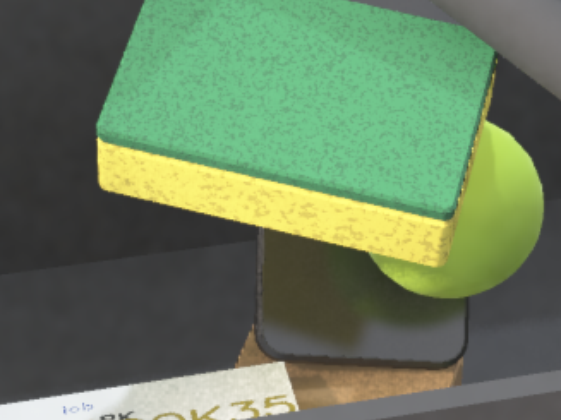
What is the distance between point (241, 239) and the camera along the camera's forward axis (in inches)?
39.87

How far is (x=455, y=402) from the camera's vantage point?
1.863ft

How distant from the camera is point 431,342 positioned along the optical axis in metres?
0.82

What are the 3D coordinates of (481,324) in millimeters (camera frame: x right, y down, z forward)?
(78, 45, 968)

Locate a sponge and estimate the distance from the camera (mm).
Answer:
(297, 112), 740 mm

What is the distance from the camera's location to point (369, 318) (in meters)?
0.81

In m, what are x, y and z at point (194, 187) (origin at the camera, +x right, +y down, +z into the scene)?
(-0.026, -0.007, 0.743)

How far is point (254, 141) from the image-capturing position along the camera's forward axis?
73.3cm

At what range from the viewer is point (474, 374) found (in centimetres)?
94.1

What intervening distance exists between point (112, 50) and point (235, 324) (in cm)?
11.6

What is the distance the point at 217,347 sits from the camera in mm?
952

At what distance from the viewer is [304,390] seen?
2.660ft
